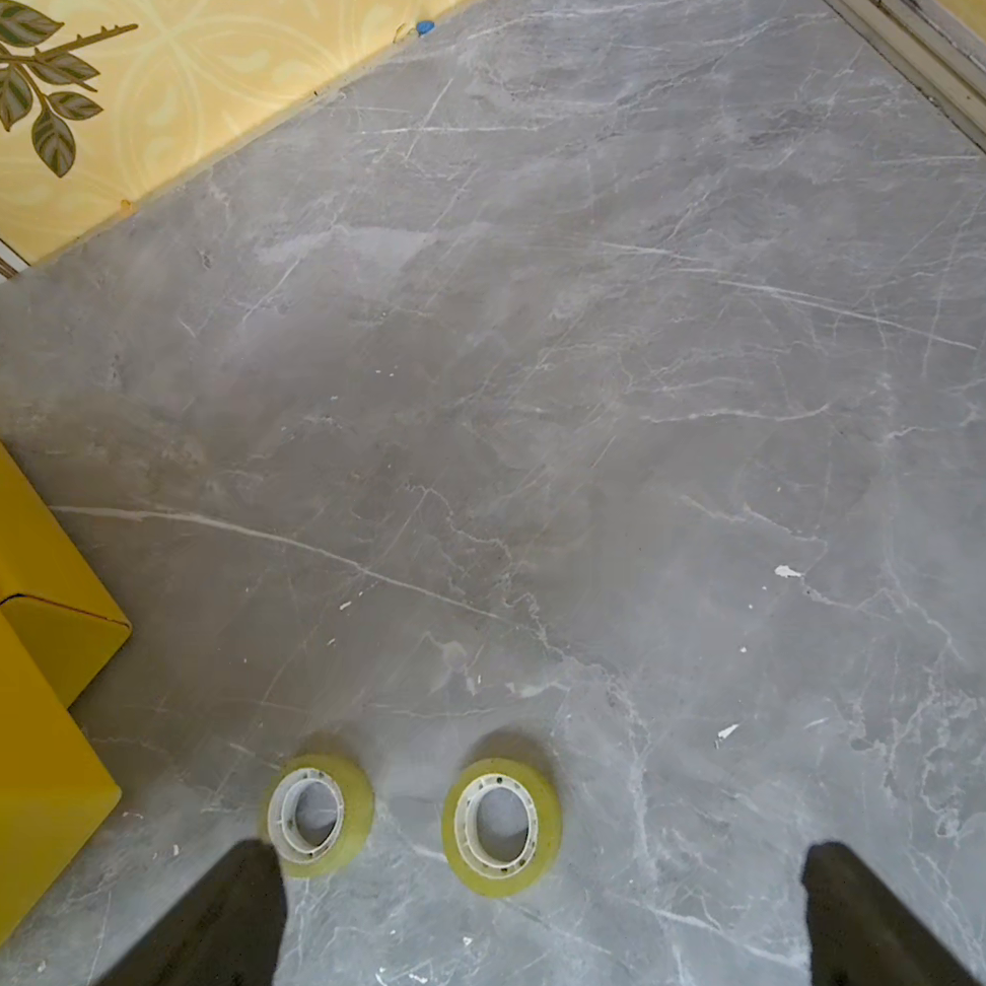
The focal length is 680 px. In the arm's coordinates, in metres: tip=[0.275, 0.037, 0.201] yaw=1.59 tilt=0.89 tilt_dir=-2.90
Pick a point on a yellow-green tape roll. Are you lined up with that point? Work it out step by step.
Yellow-green tape roll: at (496, 874)
Going straight down, the gripper lands at: (660, 828)
Gap right in the picture ≈ -0.062 m
Gap up in the picture ≈ -0.016 m
Picture right, in the arm's axes = (cos(yaw), sin(yaw)) = (cos(1.59), sin(1.59)) = (-0.019, 1.000)
Picture up, in the arm's axes = (-sin(yaw), cos(yaw)) = (-1.000, -0.019)
Move = gap right * picture right + gap up * picture up = -0.062 * (-0.019, 1.000) + (-0.016) * (-1.000, -0.019) = (0.017, -0.062) m
Target = tip + move = (0.275, 0.037) + (0.017, -0.062) = (0.292, -0.025) m
Length of the move = sqrt(0.017^2 + (-0.062)^2) = 0.064 m
Lined up (within 0.02 m)? 0.064 >= 0.02, so no
